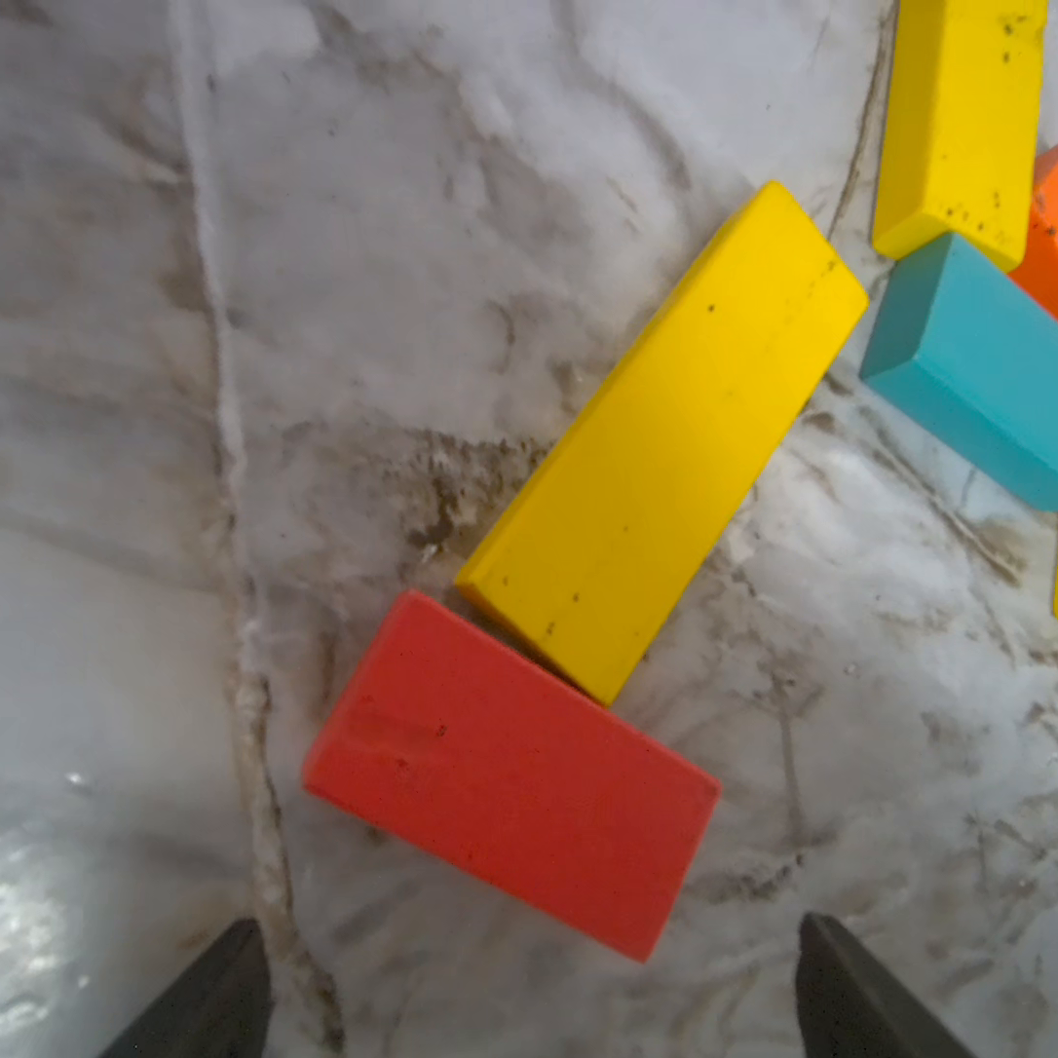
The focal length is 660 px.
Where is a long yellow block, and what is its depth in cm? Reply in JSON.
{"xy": [585, 562], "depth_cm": 10.3}
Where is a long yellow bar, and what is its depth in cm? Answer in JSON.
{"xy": [969, 46], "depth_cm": 13.9}
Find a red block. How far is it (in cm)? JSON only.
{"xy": [463, 748], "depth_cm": 9.5}
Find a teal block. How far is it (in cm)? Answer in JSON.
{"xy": [975, 362], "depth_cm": 13.5}
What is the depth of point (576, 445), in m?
0.105
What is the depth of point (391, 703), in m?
0.092
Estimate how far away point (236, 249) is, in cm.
10.2
